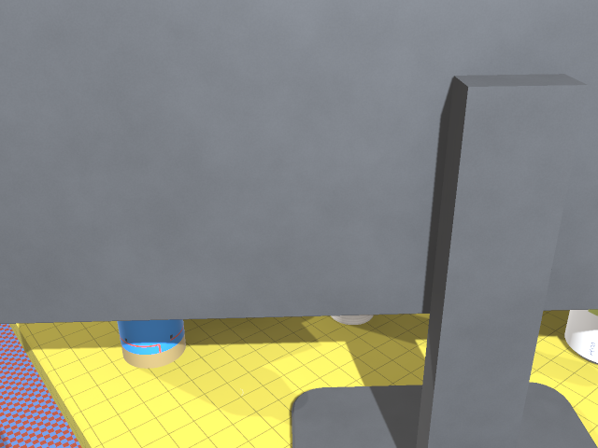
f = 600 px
closer one? the spot at 178,347 / the spot at 130,164 spot at 130,164
For the spot at 487,343 and the spot at 122,59, whose distance to the camera is larger? spot at 487,343
How far off is the spot at 377,162 from whoever took this picture? Measure in cm. Number only. 31.5
Distance of the spot at 130,164 relative to the spot at 178,347? Measure in cm. Number only. 26.9
